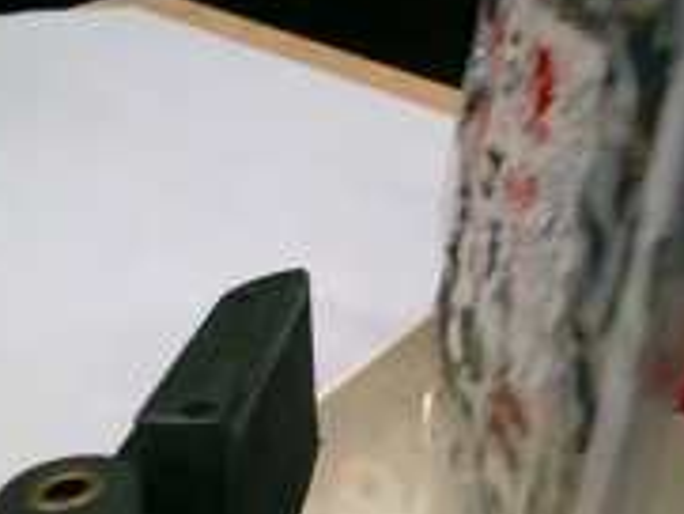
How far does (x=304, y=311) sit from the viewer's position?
9.5 cm

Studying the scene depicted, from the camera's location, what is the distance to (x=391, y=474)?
0.300 metres

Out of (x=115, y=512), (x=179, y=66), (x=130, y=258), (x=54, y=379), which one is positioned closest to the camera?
(x=115, y=512)

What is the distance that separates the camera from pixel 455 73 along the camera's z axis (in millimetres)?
1810

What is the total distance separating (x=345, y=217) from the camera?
1.505 ft

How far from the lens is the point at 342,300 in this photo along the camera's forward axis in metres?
0.399

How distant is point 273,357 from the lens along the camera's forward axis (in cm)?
8.2

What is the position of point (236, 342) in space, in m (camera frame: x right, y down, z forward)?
(-0.010, 0.009, 0.085)

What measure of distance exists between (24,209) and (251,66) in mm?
223

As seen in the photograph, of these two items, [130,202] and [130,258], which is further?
[130,202]

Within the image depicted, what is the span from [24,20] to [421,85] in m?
0.329

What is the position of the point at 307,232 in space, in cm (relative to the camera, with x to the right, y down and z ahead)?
(-1.7, -1.3, 44.5)

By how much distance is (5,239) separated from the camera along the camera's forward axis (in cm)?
44.5

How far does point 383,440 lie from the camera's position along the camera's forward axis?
0.302 metres

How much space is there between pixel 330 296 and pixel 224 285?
0.052 metres

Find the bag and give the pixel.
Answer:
[591,292]

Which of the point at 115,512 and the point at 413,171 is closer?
the point at 115,512

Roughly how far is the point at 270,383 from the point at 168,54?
23.62 inches
